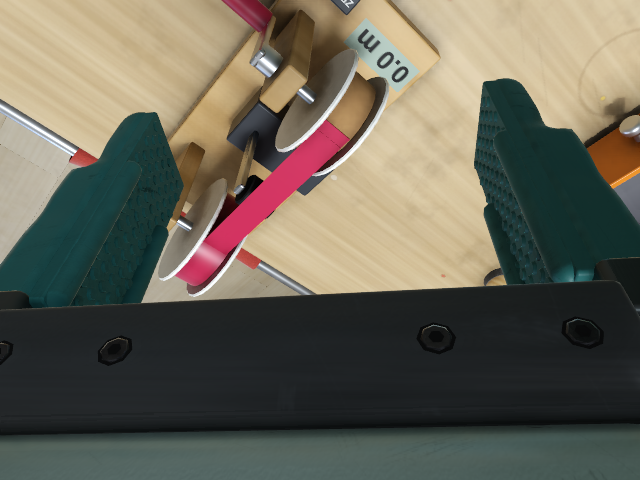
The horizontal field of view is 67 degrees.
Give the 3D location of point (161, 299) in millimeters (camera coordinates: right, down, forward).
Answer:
(-604, 227, 1848)

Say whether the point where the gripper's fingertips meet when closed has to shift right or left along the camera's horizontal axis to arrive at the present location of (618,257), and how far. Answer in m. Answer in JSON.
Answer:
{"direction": "right", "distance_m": 0.050}

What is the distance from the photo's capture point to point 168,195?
5.93 inches

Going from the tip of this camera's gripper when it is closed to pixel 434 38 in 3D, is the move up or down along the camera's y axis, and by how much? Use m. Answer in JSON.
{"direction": "up", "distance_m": 0.127}

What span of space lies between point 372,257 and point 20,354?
1.602ft

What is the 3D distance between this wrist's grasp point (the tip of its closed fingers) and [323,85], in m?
0.174

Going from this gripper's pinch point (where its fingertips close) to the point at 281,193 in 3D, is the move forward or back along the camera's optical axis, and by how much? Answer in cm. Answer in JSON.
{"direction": "forward", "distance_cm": 17.5}

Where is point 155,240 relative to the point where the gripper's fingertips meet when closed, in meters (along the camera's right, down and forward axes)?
(-0.046, 0.032, -0.014)

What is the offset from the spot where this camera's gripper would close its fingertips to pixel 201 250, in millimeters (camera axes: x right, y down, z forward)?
(-88, 39, 209)

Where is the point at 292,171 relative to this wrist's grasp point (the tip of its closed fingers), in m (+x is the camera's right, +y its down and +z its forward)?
(-0.018, -0.013, 0.163)

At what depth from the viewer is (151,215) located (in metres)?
0.138

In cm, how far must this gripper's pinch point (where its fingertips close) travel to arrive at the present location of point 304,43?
19.1

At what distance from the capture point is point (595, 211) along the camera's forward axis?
8.9 centimetres

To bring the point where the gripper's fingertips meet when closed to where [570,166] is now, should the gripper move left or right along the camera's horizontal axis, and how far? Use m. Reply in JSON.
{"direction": "right", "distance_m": 0.052}

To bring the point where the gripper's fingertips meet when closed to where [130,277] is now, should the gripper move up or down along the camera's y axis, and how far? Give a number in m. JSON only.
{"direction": "down", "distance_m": 0.041}

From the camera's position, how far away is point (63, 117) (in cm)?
44.1

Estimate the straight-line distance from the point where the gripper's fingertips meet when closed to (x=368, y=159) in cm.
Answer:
31.6

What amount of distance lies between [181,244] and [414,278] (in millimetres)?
288

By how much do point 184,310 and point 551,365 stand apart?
49 mm

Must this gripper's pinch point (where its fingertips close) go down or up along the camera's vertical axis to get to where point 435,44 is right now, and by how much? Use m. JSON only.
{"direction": "up", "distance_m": 0.124}
